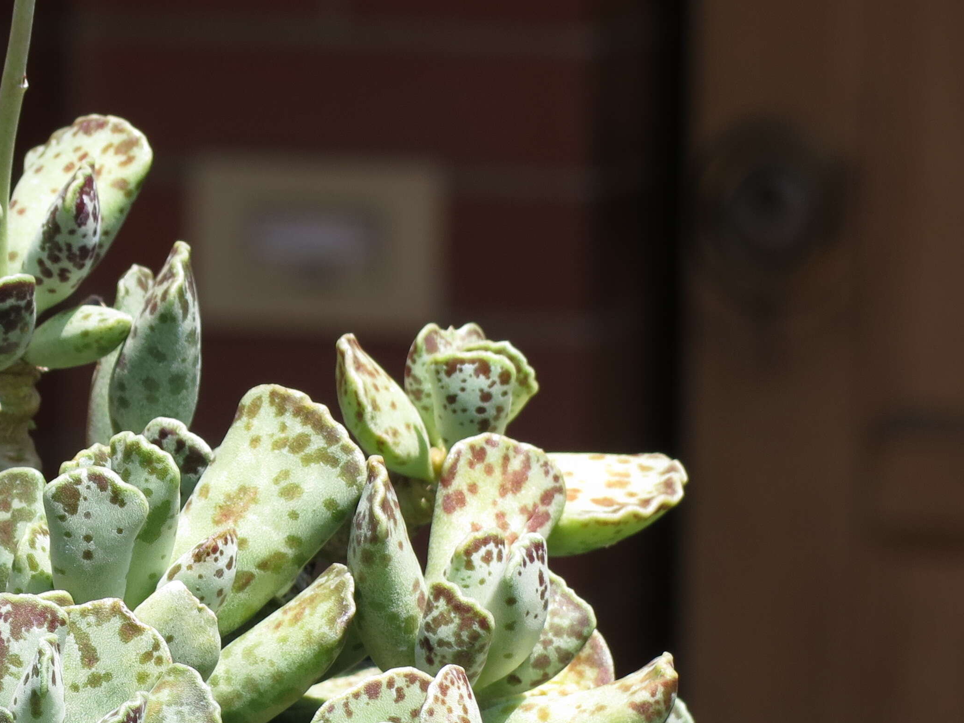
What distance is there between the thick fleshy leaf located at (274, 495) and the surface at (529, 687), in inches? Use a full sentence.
A string stretched from the thick fleshy leaf located at (274, 495) to the surface at (529, 687) would measure 2.3in.

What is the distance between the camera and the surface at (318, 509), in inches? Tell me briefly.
The surface at (318, 509) sits 23.5in from the camera.

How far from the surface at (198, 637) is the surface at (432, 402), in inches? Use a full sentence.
The actual distance between the surface at (432, 402) and the surface at (198, 637) is close to 3.3in.

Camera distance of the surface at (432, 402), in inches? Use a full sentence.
The z-distance from the camera to the surface at (432, 402) is 24.8in.

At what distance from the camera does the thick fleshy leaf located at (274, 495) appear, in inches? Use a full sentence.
Along the camera's viewing axis, the thick fleshy leaf located at (274, 495) is 23.6in out.

